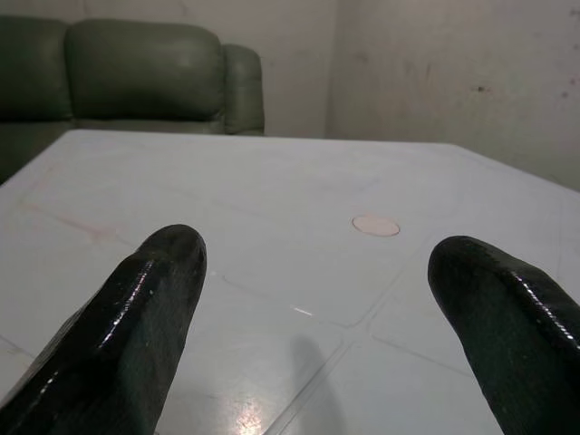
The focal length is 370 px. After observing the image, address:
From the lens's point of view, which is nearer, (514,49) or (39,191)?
(39,191)

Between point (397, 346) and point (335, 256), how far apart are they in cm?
10.9

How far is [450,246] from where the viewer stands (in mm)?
93

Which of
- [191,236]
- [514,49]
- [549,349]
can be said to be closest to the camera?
[549,349]

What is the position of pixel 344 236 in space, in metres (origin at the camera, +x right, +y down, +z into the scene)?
(0.049, 0.018, 0.357)

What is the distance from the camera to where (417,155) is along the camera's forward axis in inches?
29.31

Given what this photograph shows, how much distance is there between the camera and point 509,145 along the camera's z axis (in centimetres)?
83.9

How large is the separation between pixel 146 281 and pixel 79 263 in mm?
247

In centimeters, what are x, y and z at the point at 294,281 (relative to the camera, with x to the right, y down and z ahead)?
(0.1, 4.9, 28.0)

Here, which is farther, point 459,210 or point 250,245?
point 459,210

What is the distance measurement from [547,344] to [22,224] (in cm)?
38.2

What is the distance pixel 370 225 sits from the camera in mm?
387

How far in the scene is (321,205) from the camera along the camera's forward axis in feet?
1.401

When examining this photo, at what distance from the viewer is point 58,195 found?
38.3cm

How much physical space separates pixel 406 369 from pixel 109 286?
0.619ft

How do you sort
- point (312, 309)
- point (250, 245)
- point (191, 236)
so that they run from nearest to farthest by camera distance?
point (191, 236) < point (312, 309) < point (250, 245)

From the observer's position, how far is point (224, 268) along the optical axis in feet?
0.939

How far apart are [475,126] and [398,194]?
0.555 metres

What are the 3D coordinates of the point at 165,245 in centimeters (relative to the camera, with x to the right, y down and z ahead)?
(-3.0, 0.6, 8.4)

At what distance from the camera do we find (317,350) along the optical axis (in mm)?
218

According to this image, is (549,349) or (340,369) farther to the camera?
(340,369)

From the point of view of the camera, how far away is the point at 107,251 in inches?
11.52

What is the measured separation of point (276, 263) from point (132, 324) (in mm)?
241
